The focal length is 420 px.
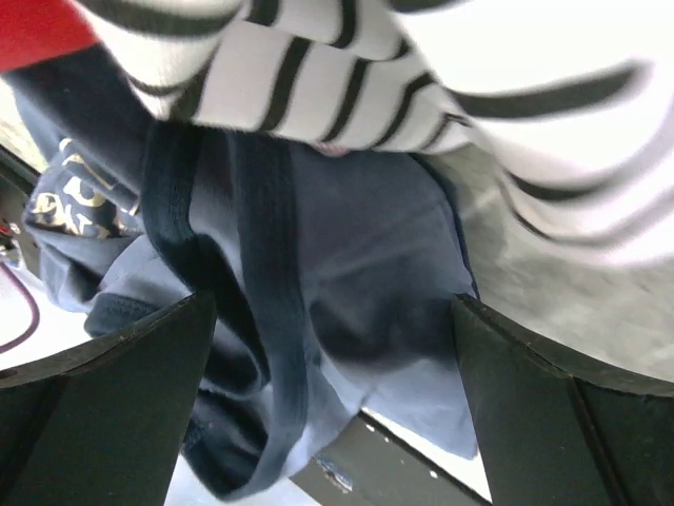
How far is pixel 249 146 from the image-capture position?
0.106 meters

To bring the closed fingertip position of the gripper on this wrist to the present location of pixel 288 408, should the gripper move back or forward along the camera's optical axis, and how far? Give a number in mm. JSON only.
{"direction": "forward", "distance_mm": 27}

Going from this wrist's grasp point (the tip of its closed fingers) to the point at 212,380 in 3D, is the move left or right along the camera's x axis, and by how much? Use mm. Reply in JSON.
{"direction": "left", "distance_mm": 50}

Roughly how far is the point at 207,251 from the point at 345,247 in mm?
48

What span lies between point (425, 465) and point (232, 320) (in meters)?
0.145

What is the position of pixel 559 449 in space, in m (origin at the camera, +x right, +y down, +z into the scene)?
(0.038, 0.035, 0.073)

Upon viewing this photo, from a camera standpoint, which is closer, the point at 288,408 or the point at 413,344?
the point at 413,344

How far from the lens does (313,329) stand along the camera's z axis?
0.422 ft

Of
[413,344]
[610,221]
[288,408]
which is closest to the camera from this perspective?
[610,221]

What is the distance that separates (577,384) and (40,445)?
0.089m

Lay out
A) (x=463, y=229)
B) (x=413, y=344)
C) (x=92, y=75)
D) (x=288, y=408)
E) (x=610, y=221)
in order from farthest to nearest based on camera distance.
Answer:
1. (x=288, y=408)
2. (x=463, y=229)
3. (x=413, y=344)
4. (x=92, y=75)
5. (x=610, y=221)

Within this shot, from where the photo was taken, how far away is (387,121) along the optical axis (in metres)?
0.106

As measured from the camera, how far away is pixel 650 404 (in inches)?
2.02

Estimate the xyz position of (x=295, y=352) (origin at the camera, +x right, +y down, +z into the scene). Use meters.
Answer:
(-0.018, 0.036, 0.146)

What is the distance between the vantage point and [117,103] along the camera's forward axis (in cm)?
10.5

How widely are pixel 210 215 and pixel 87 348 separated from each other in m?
0.044

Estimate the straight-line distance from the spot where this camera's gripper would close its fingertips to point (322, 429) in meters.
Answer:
0.089

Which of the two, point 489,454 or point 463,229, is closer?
point 489,454

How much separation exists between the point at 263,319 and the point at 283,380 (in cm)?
4.5

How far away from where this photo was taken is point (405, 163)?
0.405ft

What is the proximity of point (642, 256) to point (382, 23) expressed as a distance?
2.64 inches

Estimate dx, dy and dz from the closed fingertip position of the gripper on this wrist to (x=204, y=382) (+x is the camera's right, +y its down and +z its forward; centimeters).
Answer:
(-5.4, 3.7, 2.5)

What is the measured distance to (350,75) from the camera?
8.8cm

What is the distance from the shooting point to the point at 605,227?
7.3cm

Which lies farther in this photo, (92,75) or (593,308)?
(593,308)

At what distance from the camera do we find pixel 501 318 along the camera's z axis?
113 millimetres

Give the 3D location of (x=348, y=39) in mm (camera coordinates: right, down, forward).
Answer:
(1, -39, 77)
